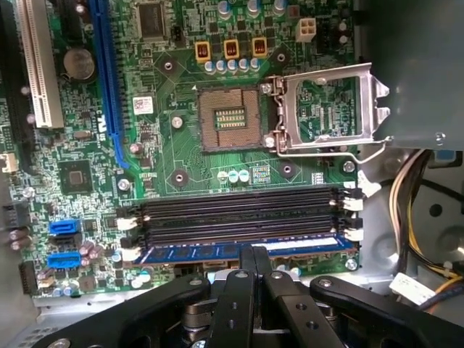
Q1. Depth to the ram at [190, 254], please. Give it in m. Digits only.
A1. 0.185

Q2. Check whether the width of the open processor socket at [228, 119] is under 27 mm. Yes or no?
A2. No.

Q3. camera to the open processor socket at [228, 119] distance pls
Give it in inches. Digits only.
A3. 7.6

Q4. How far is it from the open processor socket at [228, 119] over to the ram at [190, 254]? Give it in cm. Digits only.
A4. 9.2

